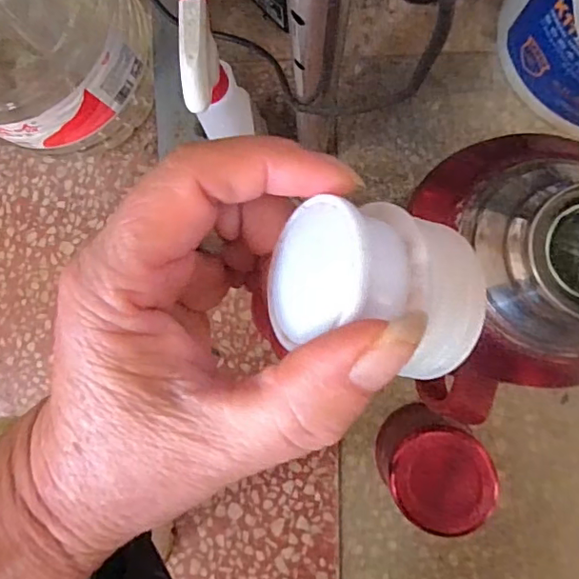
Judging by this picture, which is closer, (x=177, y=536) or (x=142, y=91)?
(x=142, y=91)

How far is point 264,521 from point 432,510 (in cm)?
18.9

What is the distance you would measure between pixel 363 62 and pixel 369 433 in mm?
430

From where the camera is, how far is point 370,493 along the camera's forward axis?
638 millimetres

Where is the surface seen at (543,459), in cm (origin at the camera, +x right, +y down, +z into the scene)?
(26.2, 16.8, 63.6)

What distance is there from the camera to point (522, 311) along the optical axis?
0.293 m

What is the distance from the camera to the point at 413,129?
62.4 centimetres

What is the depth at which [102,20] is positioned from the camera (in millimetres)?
419

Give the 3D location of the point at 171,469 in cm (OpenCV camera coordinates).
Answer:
(-2.7, 3.9, 12.7)

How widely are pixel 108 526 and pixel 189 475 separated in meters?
0.033

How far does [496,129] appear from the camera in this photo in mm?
625

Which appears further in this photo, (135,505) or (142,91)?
(142,91)

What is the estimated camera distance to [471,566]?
64.3 centimetres

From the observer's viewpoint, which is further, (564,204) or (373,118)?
(373,118)

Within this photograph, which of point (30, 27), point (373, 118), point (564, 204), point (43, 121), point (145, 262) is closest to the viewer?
point (145, 262)

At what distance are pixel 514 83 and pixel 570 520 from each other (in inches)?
18.47

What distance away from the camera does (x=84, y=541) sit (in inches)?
5.78

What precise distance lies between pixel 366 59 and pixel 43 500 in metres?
0.607

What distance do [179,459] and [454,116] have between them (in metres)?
0.598

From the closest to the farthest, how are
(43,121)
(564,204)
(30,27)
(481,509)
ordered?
1. (564,204)
2. (30,27)
3. (43,121)
4. (481,509)

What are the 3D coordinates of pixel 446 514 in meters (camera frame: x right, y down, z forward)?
(0.141, 0.199, 0.562)

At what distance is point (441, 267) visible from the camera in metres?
0.126

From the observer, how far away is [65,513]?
5.59 inches
